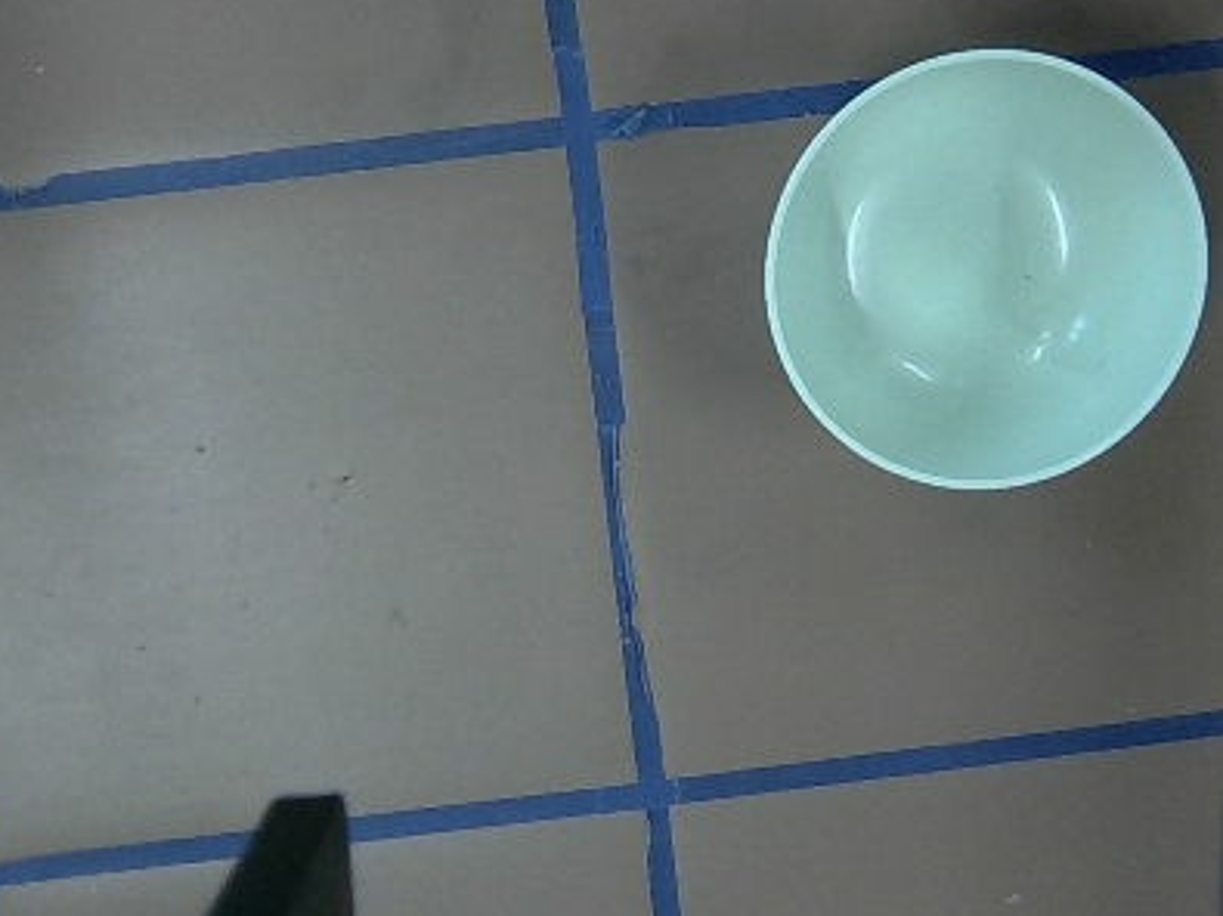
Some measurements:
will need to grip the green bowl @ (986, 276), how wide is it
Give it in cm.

About 13.5 cm.

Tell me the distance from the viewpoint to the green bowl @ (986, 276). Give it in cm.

About 49.0 cm.

